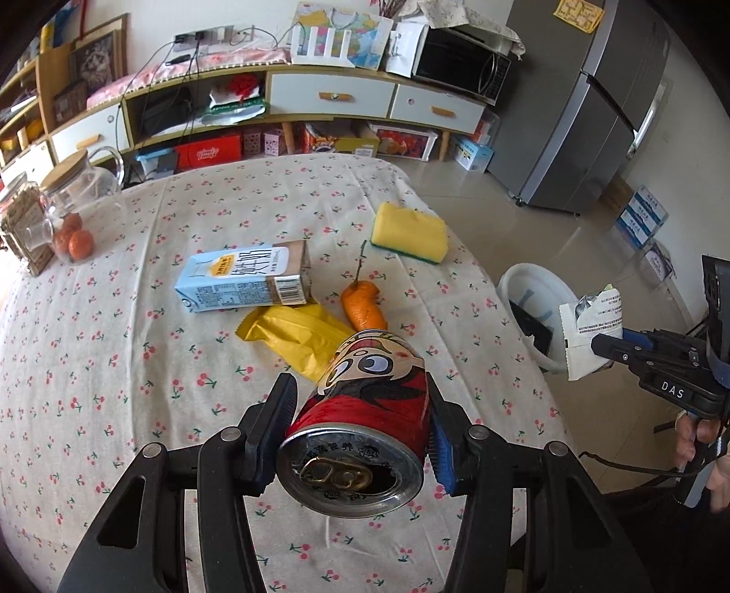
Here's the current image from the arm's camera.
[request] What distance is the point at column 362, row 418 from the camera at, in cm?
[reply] 7.5cm.
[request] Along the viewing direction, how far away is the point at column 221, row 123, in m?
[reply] 0.708m.
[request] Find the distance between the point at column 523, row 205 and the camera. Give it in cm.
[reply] 121.3cm.
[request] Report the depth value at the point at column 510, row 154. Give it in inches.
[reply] 44.3in.
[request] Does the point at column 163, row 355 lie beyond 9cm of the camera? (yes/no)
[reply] Yes.
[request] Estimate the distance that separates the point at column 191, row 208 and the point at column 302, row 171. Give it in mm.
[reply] 175mm.
